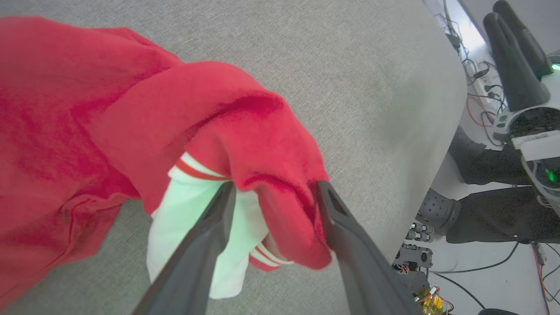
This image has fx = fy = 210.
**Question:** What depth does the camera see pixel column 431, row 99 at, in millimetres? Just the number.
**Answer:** 340

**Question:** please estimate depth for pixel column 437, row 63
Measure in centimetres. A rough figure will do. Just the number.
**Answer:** 36

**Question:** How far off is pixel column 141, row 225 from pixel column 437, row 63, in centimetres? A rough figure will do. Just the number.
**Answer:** 48

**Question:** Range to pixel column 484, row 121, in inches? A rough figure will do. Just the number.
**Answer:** 43

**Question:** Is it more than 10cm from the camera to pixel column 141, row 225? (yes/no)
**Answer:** yes

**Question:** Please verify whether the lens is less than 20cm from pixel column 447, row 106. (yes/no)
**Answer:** no

